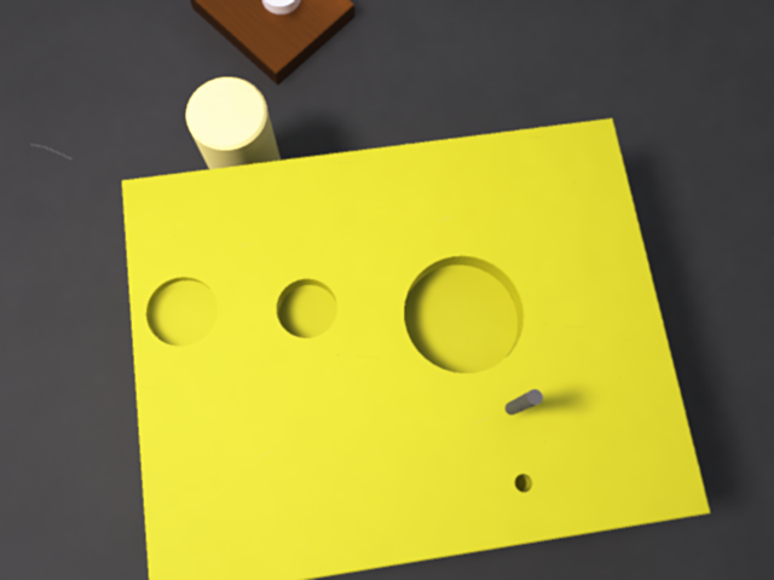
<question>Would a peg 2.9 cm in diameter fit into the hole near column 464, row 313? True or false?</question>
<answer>true</answer>
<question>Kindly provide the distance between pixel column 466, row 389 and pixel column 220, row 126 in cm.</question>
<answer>about 14.1 cm</answer>
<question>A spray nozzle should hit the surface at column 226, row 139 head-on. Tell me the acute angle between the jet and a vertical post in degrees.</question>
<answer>about 2°</answer>
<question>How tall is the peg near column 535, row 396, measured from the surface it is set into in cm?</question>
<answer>about 3.9 cm</answer>
